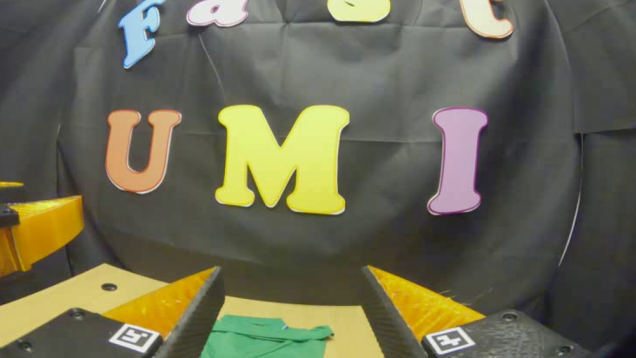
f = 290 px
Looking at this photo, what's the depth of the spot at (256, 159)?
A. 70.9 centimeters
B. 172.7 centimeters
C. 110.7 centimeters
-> A.
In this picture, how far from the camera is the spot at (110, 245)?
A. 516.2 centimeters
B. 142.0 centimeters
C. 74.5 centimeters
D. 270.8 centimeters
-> C.
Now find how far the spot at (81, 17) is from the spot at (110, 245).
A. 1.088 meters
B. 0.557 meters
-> A.
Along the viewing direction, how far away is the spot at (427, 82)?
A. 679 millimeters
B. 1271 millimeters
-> A.
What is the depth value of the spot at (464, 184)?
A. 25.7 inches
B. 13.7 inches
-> A.
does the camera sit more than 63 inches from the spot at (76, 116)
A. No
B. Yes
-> A.
